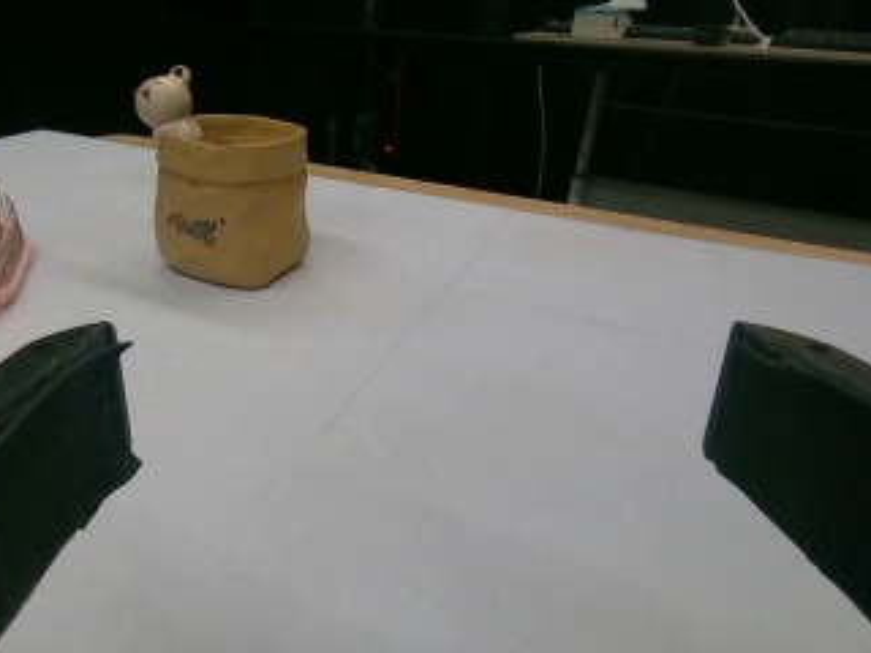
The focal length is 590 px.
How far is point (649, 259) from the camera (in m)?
0.370
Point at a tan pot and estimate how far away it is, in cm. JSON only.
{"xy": [229, 202], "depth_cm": 29.4}
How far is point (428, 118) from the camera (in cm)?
191.6
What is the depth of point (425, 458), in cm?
20.9
